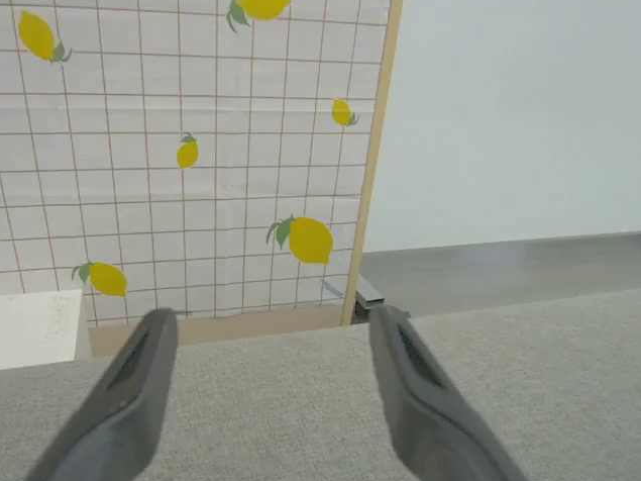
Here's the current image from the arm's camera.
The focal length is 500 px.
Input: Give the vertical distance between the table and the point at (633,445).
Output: 0.0 cm.
